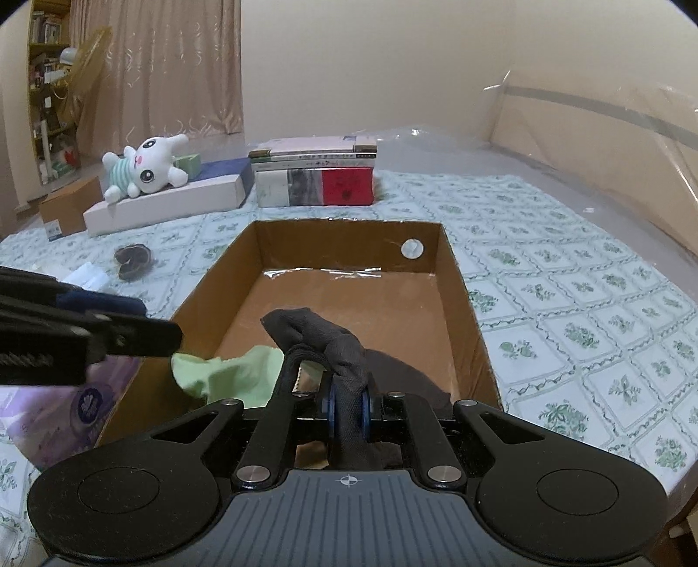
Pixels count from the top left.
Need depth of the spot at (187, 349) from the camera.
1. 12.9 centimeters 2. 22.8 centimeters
2
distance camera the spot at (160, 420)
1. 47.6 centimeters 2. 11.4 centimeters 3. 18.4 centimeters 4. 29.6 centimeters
3
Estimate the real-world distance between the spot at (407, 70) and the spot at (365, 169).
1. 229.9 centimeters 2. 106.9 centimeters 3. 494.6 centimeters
2
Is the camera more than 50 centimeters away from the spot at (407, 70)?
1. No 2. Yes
2
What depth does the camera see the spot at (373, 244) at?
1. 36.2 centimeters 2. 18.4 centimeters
1
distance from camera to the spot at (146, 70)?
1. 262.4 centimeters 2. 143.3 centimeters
2
